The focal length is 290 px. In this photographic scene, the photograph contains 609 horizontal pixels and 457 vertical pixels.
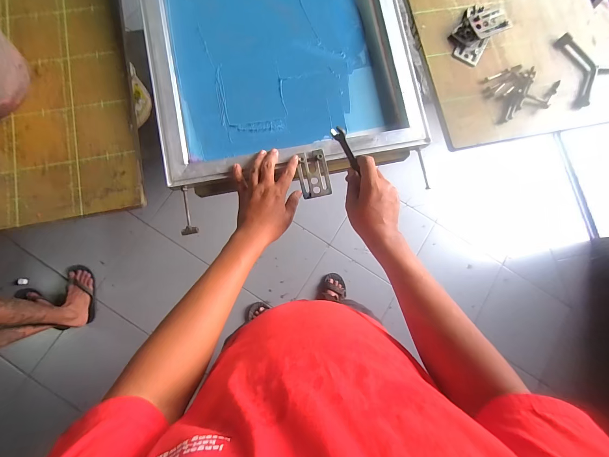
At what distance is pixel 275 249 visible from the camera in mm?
1393

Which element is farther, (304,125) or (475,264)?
(475,264)

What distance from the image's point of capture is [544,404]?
0.277 meters

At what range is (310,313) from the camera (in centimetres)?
36.4

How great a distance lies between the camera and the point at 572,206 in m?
1.471

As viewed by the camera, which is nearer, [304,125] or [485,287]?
[304,125]

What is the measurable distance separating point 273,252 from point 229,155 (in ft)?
3.006

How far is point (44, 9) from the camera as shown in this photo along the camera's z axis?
0.532m

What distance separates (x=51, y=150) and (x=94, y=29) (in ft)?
0.799

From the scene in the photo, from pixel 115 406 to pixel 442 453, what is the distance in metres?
0.271

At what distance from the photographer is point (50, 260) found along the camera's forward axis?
4.257 feet

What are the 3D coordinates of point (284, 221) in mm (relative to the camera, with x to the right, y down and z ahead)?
(-32, -11, 456)

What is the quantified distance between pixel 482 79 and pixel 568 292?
5.118 ft

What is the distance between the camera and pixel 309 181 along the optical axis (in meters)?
0.492

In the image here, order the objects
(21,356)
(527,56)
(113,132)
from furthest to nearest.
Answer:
(21,356)
(527,56)
(113,132)

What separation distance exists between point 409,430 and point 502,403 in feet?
0.495

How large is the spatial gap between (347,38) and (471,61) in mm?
256

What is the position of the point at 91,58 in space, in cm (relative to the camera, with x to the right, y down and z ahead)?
(-38.9, -31.1, 52.4)

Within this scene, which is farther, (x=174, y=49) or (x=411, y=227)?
(x=411, y=227)

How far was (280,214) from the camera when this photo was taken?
1.482 feet

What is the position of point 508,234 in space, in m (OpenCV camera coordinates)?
(1.050, 0.029, 1.478)

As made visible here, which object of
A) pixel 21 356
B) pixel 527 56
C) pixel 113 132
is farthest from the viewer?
pixel 21 356

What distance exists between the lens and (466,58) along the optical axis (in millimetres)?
572
